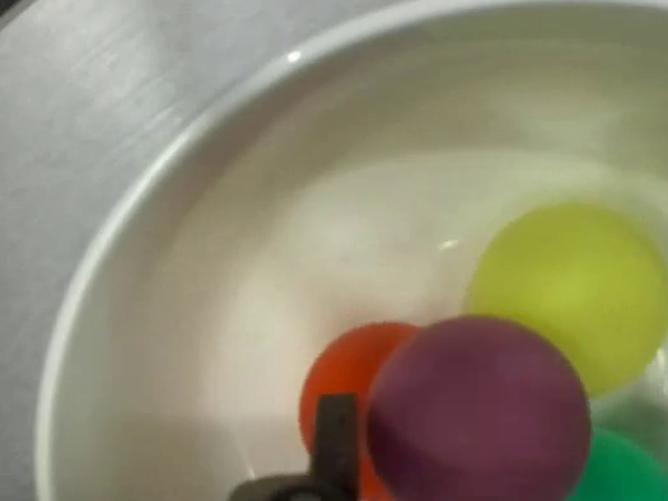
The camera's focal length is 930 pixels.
Measured from the camera, the spot at pixel 173,494 is 20.4 cm away.
Judging by eye, the spot at pixel 200,79 is 22.2 cm from the camera.
Looking through the camera, the spot at pixel 213,496 is about 21.5 cm away.
Of the spot at pixel 173,480 and the spot at pixel 549,435, the one sitting further away is the spot at pixel 173,480.
Going straight from the spot at pixel 617,183 to the spot at pixel 200,79 covers 9.8 cm.
Between the spot at pixel 173,480 and the spot at pixel 173,494, the distance is 0.3 cm.
The distance from the camera to the spot at pixel 45,131 comes out to 23.0 cm.
